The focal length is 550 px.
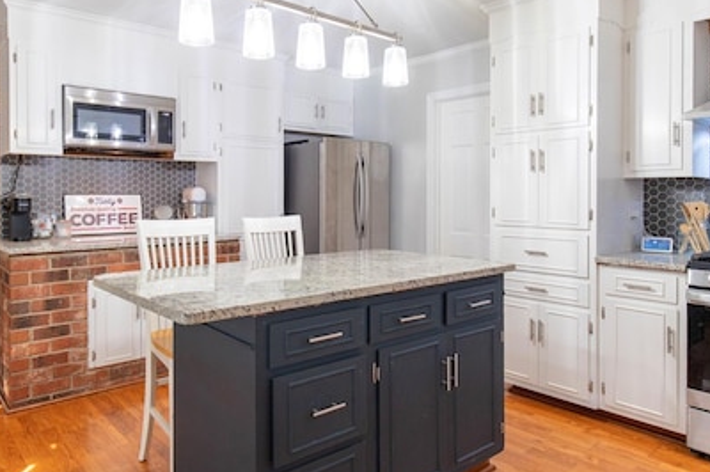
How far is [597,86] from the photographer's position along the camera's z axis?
9.77ft

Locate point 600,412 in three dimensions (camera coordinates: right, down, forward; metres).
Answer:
(1.31, 0.94, 3.10)

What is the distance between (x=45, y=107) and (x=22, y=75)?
0.22 m

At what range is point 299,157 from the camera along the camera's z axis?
4.61 m

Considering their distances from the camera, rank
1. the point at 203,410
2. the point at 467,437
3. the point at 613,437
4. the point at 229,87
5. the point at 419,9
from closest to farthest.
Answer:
the point at 203,410 → the point at 467,437 → the point at 613,437 → the point at 419,9 → the point at 229,87

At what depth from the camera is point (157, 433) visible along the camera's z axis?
2.77 meters

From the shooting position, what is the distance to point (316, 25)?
6.68ft

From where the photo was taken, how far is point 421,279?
199cm

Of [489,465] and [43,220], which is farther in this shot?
[43,220]

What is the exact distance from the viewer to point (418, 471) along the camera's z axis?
2073 mm

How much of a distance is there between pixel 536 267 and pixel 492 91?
1.11m

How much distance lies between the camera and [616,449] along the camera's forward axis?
9.02ft

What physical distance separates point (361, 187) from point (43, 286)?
247cm

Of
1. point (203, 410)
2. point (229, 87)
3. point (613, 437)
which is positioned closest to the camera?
point (203, 410)

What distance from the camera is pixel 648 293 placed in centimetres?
285

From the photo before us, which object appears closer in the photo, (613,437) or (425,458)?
(425,458)

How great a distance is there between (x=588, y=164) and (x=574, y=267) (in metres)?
0.56

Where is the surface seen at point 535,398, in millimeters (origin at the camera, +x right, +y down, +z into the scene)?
(1053, 953, 3383)

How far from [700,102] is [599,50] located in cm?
60

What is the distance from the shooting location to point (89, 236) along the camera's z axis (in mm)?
3761

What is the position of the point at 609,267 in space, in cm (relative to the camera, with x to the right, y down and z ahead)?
(131, 16, 297)

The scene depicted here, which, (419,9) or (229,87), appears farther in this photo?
(229,87)

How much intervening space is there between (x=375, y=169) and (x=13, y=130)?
2.70m
